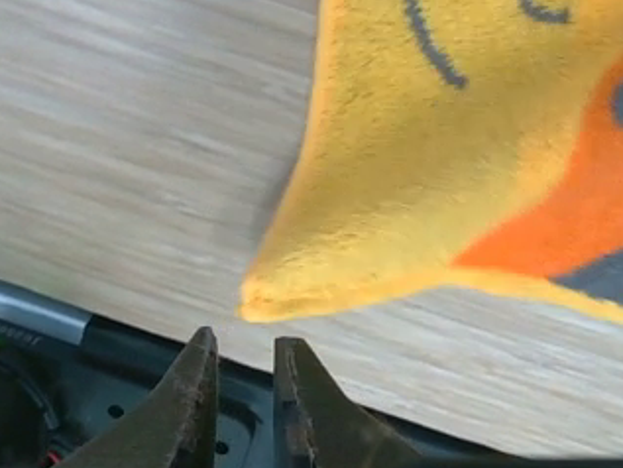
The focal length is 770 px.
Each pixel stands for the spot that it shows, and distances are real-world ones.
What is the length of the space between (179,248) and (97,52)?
6.8 cm

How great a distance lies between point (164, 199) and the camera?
0.813ft

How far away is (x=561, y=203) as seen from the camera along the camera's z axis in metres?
0.22

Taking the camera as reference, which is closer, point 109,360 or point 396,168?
point 396,168

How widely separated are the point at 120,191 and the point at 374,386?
10.9 centimetres

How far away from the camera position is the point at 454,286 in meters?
0.25

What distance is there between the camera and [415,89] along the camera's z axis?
0.22m

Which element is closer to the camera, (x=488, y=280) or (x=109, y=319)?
(x=488, y=280)

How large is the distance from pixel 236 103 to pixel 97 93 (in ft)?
0.14

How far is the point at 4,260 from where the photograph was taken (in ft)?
0.87

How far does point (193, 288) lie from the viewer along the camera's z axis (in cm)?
26.0

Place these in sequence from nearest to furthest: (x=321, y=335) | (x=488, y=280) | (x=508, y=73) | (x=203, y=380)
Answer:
(x=203, y=380)
(x=508, y=73)
(x=488, y=280)
(x=321, y=335)

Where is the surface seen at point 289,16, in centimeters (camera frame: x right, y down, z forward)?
(-0.6, -6.1, 22.0)

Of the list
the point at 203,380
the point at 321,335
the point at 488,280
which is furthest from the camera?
the point at 321,335

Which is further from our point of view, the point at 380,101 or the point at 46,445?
the point at 46,445

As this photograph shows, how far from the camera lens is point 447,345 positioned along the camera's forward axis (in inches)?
10.16

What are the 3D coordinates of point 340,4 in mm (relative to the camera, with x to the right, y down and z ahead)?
(8, -62, 214)

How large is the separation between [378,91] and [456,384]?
4.13 inches

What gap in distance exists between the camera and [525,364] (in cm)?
25.8

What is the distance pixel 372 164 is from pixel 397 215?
0.02 metres

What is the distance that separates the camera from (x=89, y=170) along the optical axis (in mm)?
246

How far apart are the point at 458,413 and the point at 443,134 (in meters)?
0.10

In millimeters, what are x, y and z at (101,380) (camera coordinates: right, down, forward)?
(-77, 53, 276)
